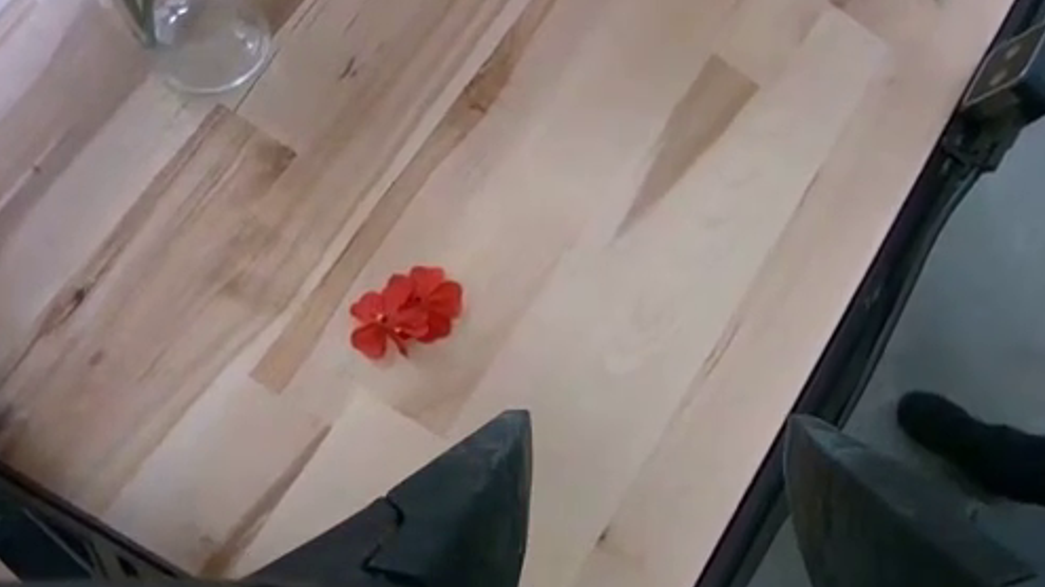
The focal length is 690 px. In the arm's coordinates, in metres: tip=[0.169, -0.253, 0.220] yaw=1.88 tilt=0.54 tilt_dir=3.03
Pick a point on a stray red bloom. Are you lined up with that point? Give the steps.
Stray red bloom: at (406, 313)
Where the gripper would land: (518, 436)
Error right in the image ≈ -0.053 m
Error up in the image ≈ 0.057 m
Image right, in the arm's axes = (cos(yaw), sin(yaw)) = (cos(1.88), sin(1.88)) = (-0.304, 0.953)
Image up, in the arm's axes = (-sin(yaw), cos(yaw)) = (-0.953, -0.304)
Move = error right × image right + error up × image up = -0.053 × (-0.304, 0.953) + 0.057 × (-0.953, -0.304) = (-0.038, -0.068) m
Target = tip + move = (0.169, -0.253) + (-0.038, -0.068) = (0.131, -0.321) m
Distance to move = √((-0.038)² + (-0.068)²) = 0.078 m
Lined up (within 0.02 m)? 0.078 ≥ 0.02, so no
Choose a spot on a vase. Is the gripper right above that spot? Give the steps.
Vase: at (186, 7)
Where the gripper would land: (518, 436)
Error right in the image ≈ -0.161 m
Error up in the image ≈ 0.204 m
Image right, in the arm's axes = (cos(yaw), sin(yaw)) = (cos(1.88), sin(1.88)) = (-0.304, 0.953)
Image up, in the arm's axes = (-sin(yaw), cos(yaw)) = (-0.953, -0.304)
Move = error right × image right + error up × image up = -0.161 × (-0.304, 0.953) + 0.204 × (-0.953, -0.304) = (-0.145, -0.215) m
Target = tip + move = (0.169, -0.253) + (-0.145, -0.215) = (0.024, -0.468) m
Distance to move = √((-0.145)² + (-0.215)²) = 0.259 m
Lined up (within 0.02 m)? 0.259 ≥ 0.02, so no
